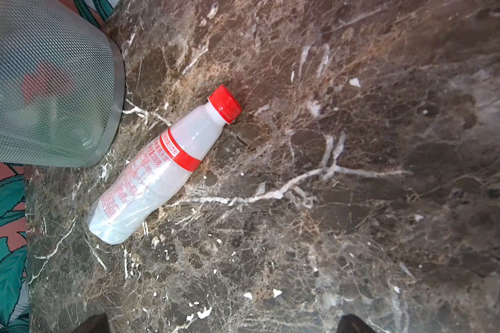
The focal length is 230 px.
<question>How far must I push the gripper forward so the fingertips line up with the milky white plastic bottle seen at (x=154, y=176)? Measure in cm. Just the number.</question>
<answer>14</answer>
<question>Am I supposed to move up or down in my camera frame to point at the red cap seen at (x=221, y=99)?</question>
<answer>up</answer>
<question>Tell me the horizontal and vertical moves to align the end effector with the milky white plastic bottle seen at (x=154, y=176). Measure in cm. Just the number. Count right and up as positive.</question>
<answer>[-6, 0]</answer>
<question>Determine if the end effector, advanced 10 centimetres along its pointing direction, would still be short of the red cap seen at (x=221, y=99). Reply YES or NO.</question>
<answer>YES.</answer>
